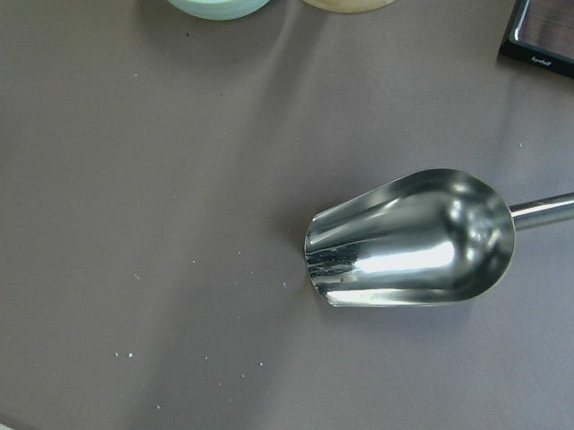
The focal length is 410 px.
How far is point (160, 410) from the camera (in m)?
0.317
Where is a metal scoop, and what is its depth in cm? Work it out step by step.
Position in the image: (413, 237)
Endpoints: (437, 168), (440, 304)
Apparent size = sqrt((440 - 437)^2 + (304 - 168)^2) = 136 px
Real size: about 9.7 cm
Depth = focal length * real size / apparent size = 410 * 9.7 / 136 = 29.2 cm
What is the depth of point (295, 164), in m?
0.347
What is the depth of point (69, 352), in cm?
32.6
